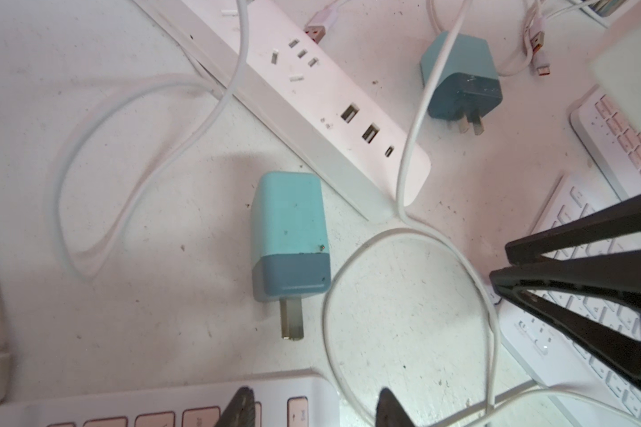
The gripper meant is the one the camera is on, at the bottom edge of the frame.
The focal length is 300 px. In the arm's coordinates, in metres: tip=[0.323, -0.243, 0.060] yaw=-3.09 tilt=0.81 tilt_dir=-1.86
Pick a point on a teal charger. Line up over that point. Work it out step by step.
Teal charger: pixel (287, 209)
Where the gripper would land: (279, 382)
Gap right in the image ~ -0.009 m, after correcting for the viewing angle (in raw pixels, the point is right of the landing spot)
Gap up in the image ~ 0.064 m
Image right, in the arm's axes = (cos(yaw), sin(yaw)) = (cos(-3.09), sin(-3.09)) = (-0.999, -0.052)
Image up, in the arm's axes = (-sin(yaw), cos(yaw)) = (0.052, -0.999)
Move = gap right * image right + gap up * image up = -0.009 * (-0.999, -0.052) + 0.064 * (0.052, -0.999) = (0.012, -0.063) m
Goal = tip + move = (0.323, -0.243) + (0.012, -0.063) = (0.335, -0.306) m
Distance to move = sqrt(0.012**2 + (-0.063)**2) = 0.064 m
Already lined up (within 0.02 m)? 0.064 >= 0.02, so no
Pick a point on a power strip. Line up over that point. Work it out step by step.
Power strip: pixel (296, 90)
Where the gripper would land: (279, 382)
Gap right in the image ~ -0.003 m
Gap up in the image ~ 0.125 m
Image right, in the arm's axes = (cos(yaw), sin(yaw)) = (cos(-3.09), sin(-3.09)) = (-0.999, -0.052)
Image up, in the arm's axes = (-sin(yaw), cos(yaw)) = (0.052, -0.999)
Move = gap right * image right + gap up * image up = -0.003 * (-0.999, -0.052) + 0.125 * (0.052, -0.999) = (0.009, -0.125) m
Goal = tip + move = (0.323, -0.243) + (0.009, -0.125) = (0.332, -0.368) m
Distance to move = sqrt(0.009**2 + (-0.125)**2) = 0.125 m
Already lined up (within 0.02 m)? 0.125 >= 0.02, so no
